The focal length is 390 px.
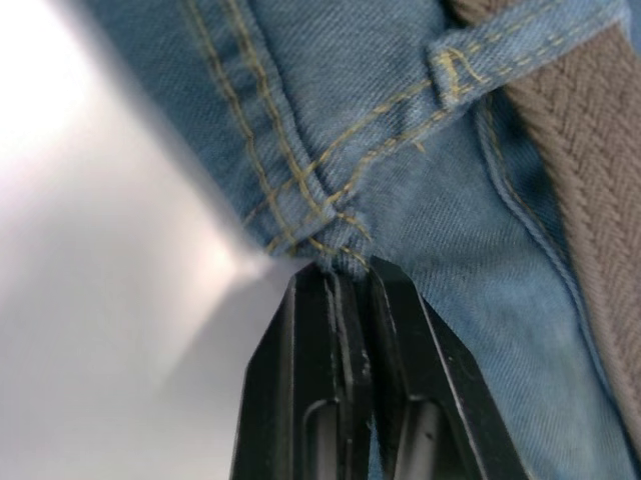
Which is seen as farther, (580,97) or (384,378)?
(580,97)

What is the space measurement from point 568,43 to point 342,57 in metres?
0.053

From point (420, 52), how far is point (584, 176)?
5.5cm

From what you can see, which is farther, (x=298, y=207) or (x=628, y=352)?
(x=628, y=352)

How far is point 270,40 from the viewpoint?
7.3 centimetres

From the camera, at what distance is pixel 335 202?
7.8cm

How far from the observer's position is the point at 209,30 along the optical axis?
7.2cm

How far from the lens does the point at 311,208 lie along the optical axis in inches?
3.08

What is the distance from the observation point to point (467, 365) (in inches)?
2.49

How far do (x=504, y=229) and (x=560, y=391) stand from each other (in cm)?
5.2

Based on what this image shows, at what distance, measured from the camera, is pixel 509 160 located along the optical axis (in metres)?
0.105

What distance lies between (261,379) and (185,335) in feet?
0.135

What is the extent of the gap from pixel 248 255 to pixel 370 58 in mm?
55

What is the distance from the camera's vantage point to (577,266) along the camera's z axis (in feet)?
0.354

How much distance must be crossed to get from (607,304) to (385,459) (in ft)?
0.283

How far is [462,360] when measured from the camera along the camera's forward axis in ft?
0.209

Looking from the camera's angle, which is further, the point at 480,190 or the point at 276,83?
the point at 480,190

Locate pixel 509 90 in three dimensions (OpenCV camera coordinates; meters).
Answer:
(0.046, -0.036, 0.095)

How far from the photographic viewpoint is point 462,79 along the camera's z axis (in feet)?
0.273

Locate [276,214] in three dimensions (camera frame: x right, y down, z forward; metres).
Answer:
(-0.009, -0.005, 0.080)

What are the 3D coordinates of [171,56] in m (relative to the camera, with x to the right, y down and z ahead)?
(-0.029, -0.035, 0.075)
